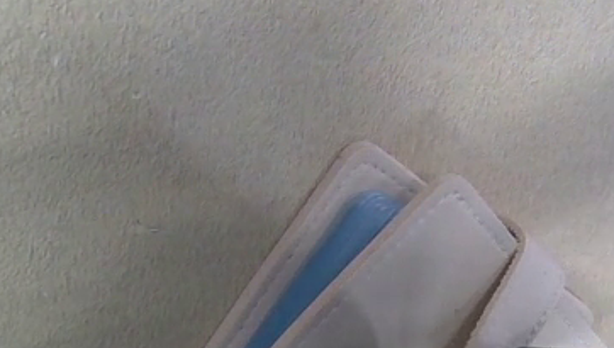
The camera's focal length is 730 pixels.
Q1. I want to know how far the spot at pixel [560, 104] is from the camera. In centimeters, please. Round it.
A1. ~17 cm

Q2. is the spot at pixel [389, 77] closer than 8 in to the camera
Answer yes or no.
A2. yes

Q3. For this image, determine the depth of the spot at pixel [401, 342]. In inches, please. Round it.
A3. ~6 in

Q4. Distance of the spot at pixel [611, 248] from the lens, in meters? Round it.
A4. ~0.20 m

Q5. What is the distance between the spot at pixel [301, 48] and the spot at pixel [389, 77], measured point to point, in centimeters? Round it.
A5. ~2 cm

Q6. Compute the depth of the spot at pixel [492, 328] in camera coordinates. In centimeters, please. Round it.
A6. ~15 cm

